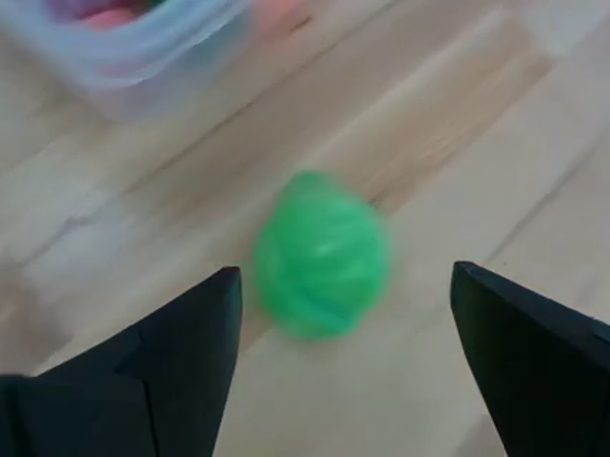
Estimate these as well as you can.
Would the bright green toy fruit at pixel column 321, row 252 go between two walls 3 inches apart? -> yes
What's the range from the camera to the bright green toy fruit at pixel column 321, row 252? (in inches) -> 5.9 inches
